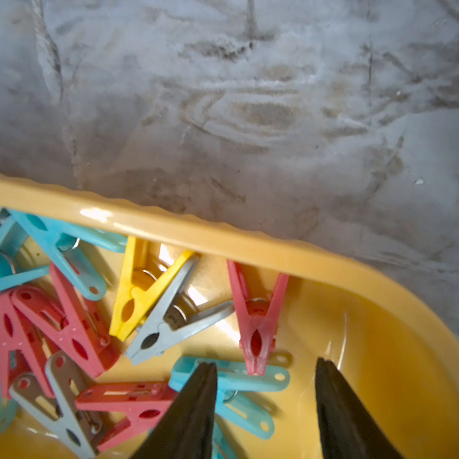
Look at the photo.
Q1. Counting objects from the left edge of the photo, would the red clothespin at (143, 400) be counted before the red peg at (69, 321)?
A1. No

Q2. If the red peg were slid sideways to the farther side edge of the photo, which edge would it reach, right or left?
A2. Right

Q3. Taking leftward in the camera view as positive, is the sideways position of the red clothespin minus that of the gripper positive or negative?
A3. Positive

